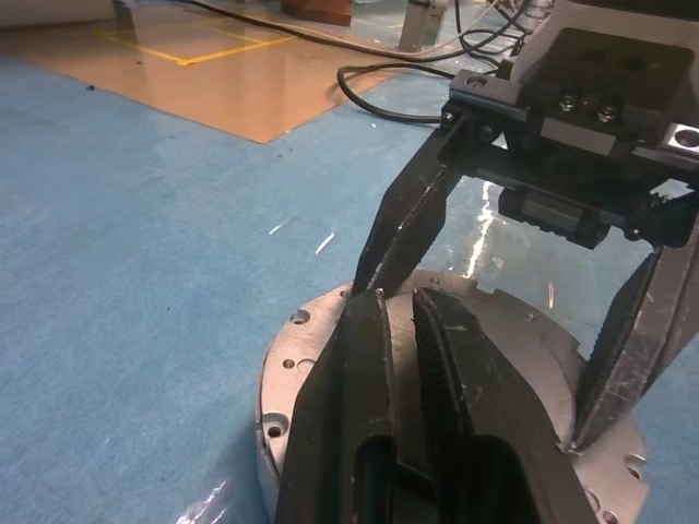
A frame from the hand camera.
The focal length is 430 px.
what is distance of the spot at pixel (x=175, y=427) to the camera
About 12.4 centimetres.
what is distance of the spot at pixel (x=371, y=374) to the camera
About 7.0 centimetres.
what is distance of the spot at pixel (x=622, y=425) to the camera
About 10.0 centimetres.
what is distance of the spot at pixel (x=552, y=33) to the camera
About 13.0 centimetres.
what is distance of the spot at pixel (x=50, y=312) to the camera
About 15.1 centimetres.
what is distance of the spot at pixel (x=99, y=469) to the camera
About 11.2 centimetres.
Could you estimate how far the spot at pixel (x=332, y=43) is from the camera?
Estimated at 55.7 centimetres.
